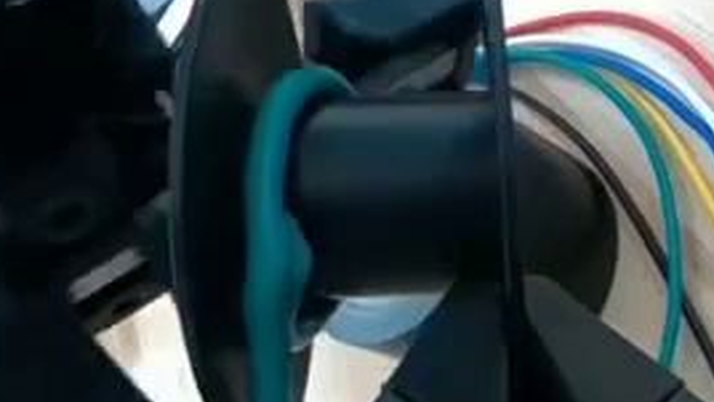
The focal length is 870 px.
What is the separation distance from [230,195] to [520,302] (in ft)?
0.132

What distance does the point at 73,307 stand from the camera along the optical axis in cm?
16.0

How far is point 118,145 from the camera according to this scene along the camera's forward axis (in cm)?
16.0

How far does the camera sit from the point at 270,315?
0.111 metres

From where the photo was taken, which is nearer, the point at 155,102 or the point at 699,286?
the point at 155,102

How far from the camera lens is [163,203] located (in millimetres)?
165

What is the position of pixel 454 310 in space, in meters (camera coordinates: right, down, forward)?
(0.010, 0.011, 0.088)

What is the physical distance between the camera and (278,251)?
111 millimetres

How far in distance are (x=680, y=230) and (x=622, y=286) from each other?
31 mm

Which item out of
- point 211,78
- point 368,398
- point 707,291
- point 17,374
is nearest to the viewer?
point 211,78

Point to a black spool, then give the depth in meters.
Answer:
[406, 177], 0.109 meters

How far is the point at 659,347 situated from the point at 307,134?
219 millimetres

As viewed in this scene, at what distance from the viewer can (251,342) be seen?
4.42 inches

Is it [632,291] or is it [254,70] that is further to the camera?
[632,291]

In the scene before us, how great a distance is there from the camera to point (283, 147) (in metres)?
0.114

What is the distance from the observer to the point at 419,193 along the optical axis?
0.109m

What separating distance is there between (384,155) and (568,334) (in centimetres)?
3.8

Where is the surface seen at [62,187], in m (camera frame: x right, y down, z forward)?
(-0.051, -0.003, 0.154)
